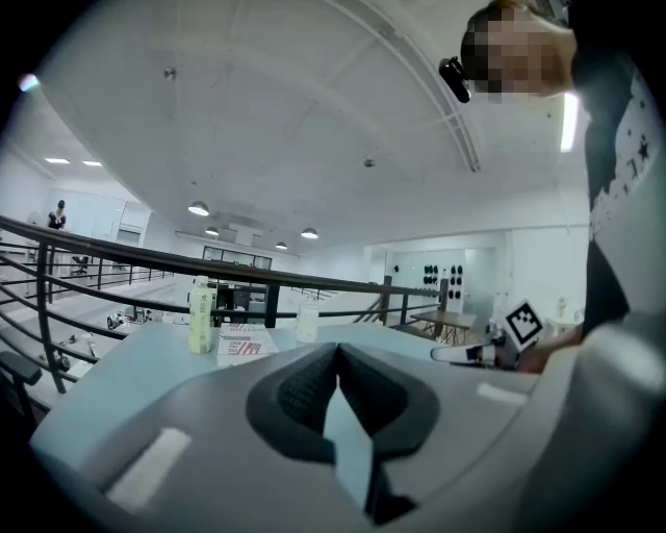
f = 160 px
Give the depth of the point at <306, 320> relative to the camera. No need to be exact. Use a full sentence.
Along the camera's viewing axis, the point at <306, 320> is 0.6 m out.
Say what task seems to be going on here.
Someone seems to be using a hand-held gripper to handle items on a table.
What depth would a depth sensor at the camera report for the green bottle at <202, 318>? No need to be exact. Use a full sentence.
The distance between the lens and the green bottle at <202, 318> is 0.3 m.
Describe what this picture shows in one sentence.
A wide-angle view past a dark gripper shows a table with a pale green bottle, a printed item and a whitish container beside a railing in a bright white room, with a person standing on the right.
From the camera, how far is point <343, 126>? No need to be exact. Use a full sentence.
Seen from the camera, point <343, 126> lies at a depth of 2.3 m.
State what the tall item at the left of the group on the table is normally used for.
Holding a drink
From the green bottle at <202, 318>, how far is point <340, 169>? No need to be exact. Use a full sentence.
The distance separating the green bottle at <202, 318> and point <340, 169> is roughly 4.0 m.
